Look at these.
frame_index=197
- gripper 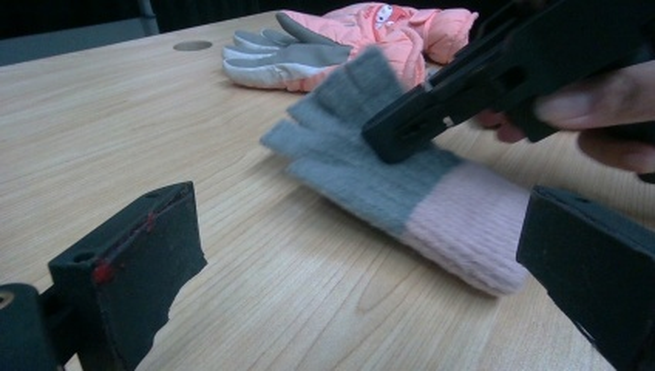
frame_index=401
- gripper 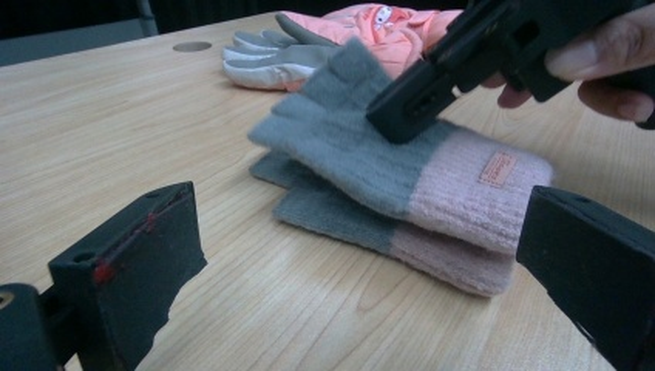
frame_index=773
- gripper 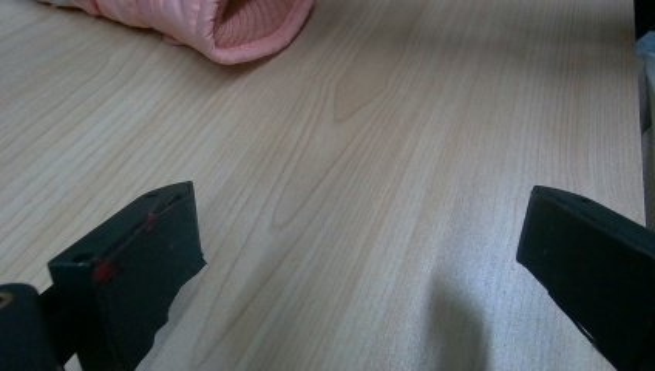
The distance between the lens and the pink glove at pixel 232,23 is 16.4 cm.
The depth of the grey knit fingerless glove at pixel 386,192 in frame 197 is 16.9 cm.
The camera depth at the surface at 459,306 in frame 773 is 10.7 cm.
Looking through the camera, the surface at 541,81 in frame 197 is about 12.7 cm away.
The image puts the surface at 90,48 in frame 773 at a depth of 18.2 cm.
